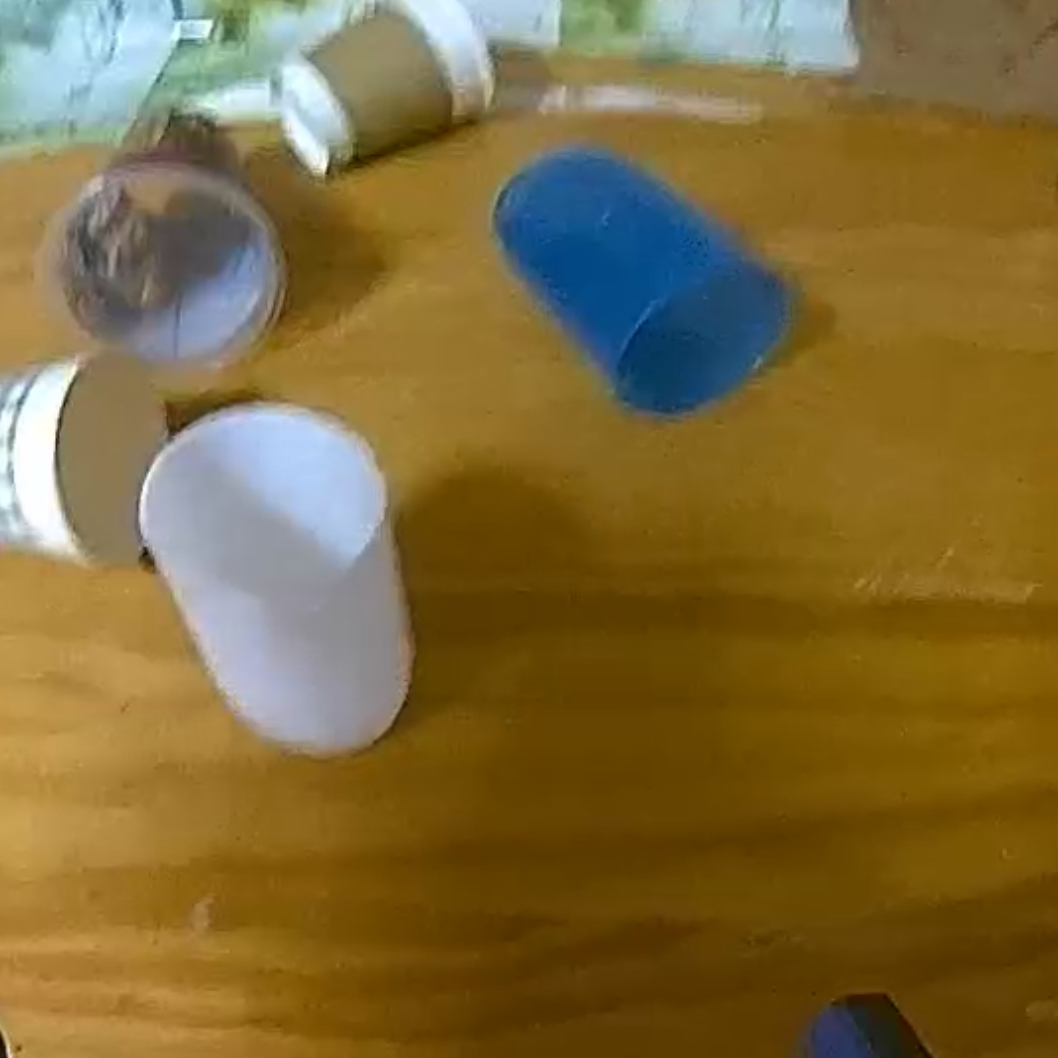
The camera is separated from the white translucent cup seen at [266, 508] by 32.3 centimetres.
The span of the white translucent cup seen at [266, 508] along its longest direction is 10.4 centimetres.
